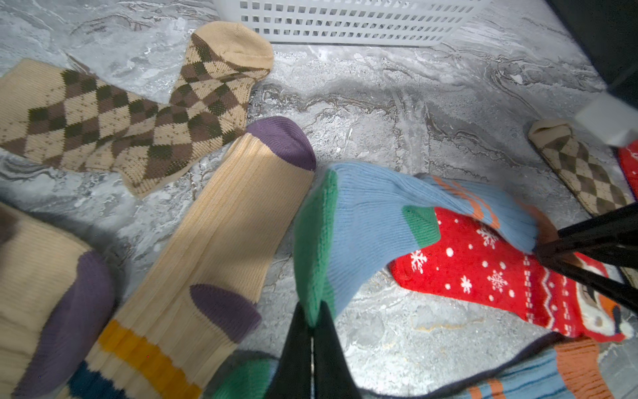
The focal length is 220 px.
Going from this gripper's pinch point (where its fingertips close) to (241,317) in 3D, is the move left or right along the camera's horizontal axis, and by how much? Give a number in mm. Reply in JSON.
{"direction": "left", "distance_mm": 49}

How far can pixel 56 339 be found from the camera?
12.9cm

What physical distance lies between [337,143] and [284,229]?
0.097m

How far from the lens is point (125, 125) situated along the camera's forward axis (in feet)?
0.584

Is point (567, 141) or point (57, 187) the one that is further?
point (567, 141)

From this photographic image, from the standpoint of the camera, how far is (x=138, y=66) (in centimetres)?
20.7

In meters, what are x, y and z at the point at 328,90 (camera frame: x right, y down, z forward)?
(0.015, -0.102, 0.245)

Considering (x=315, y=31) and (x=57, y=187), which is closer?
(x=57, y=187)

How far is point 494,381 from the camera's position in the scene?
17.1cm

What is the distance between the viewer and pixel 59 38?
0.200m

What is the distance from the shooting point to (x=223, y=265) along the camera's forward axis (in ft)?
0.542

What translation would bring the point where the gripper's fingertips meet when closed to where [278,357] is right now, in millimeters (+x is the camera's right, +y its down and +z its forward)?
(-25, 57, 58)

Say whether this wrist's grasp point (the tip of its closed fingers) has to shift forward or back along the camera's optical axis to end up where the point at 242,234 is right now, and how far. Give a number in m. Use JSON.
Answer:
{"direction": "forward", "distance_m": 0.080}

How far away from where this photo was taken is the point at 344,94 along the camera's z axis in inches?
9.73

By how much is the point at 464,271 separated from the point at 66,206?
315 mm

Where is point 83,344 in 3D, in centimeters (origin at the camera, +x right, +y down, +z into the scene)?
(-13.6, 8.5, 13.1)

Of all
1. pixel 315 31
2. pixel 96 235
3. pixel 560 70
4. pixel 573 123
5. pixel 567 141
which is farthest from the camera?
pixel 560 70

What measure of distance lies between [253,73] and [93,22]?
0.517 feet

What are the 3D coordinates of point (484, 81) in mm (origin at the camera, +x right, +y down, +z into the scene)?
(236, -141, 309)

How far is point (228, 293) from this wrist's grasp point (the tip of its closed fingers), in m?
0.087

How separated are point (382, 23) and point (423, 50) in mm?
97

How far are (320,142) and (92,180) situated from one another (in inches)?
7.23

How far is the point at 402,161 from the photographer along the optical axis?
23.2 centimetres

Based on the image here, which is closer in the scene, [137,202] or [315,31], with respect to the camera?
[137,202]

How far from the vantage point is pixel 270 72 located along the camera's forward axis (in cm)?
23.7

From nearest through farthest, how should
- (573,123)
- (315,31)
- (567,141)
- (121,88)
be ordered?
(121,88), (315,31), (567,141), (573,123)

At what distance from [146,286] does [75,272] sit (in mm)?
40
